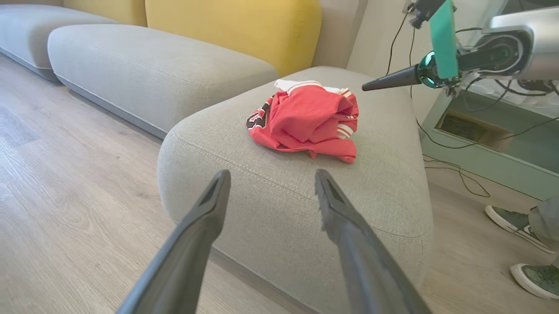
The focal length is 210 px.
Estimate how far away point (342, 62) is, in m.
1.203
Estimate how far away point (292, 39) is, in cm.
101.4
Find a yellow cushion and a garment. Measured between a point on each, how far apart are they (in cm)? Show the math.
Yellow cushion: at (267, 29), depth ≈ 102.9 cm
Garment: at (305, 119), depth ≈ 32.4 cm
Difference in the image plane ≈ 55.1 cm
Depth difference = 102.9 − 32.4 = 70.5 cm
Total distance = √(difference in the image plane² + depth difference²) = √(55.1² + 70.5²) = 89.5 cm
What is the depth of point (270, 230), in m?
0.354
